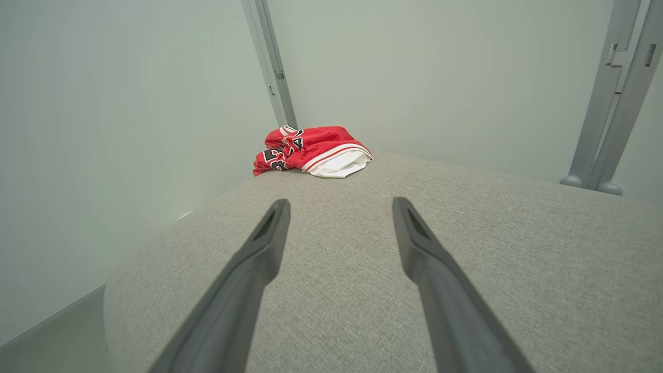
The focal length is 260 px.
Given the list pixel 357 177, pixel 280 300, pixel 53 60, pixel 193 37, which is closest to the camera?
pixel 280 300

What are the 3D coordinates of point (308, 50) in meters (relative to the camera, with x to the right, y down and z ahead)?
(-0.080, -0.479, 0.901)

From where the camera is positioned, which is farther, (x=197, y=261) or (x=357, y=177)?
(x=357, y=177)

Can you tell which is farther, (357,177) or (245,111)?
(245,111)

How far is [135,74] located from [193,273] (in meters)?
0.685

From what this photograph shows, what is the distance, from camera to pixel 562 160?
54.5cm

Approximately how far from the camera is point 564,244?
23.6cm

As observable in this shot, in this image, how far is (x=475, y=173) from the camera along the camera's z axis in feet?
1.275

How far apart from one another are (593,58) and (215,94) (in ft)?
3.161

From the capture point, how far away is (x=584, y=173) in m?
0.527

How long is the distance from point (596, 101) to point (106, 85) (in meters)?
1.124

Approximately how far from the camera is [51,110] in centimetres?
59.2

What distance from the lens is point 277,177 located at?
0.503 m

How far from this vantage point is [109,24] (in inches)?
24.97

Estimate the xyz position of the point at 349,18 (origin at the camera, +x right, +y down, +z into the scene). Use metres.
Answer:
(0.053, -0.487, 0.737)

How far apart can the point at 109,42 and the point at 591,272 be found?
3.338ft

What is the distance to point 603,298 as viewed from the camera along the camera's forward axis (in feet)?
0.612
